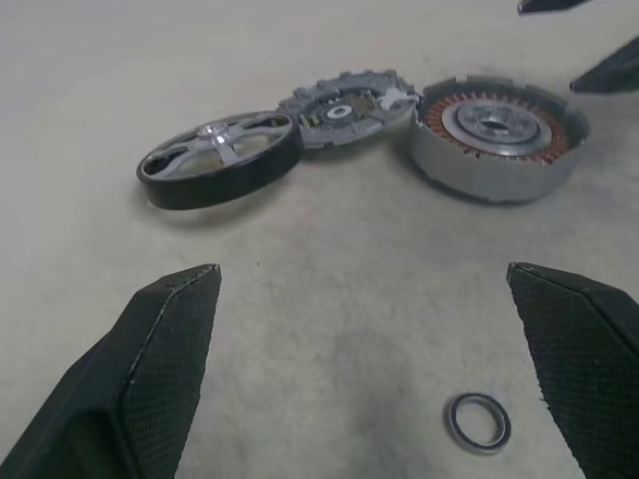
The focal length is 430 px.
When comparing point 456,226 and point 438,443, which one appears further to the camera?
point 456,226

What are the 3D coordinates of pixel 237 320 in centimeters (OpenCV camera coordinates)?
(-3.3, 3.3, 17.4)

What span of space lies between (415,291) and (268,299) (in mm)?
62

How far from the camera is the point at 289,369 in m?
0.158

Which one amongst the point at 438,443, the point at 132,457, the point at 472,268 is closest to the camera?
the point at 132,457

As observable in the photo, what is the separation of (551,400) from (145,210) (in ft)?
0.663

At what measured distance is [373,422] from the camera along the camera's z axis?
5.71 inches

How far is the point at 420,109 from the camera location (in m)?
0.242

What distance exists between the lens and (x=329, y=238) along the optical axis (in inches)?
8.15

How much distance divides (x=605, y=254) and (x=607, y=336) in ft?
0.525

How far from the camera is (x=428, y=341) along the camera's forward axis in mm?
167

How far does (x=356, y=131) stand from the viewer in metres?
0.233

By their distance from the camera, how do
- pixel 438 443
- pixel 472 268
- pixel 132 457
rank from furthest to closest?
pixel 472 268
pixel 438 443
pixel 132 457

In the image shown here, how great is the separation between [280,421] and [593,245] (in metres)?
0.167

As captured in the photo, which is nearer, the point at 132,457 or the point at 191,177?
the point at 132,457

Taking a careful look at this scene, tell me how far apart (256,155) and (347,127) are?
0.242 feet

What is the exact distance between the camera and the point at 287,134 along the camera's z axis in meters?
0.200

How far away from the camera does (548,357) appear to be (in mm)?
86

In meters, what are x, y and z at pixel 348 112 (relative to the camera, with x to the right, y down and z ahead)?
(0.018, -0.077, 0.260)

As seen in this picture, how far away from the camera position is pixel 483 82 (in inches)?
10.15

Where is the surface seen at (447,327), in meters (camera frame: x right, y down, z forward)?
(0.051, 0.035, 0.171)

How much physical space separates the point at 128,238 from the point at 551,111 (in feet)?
0.770
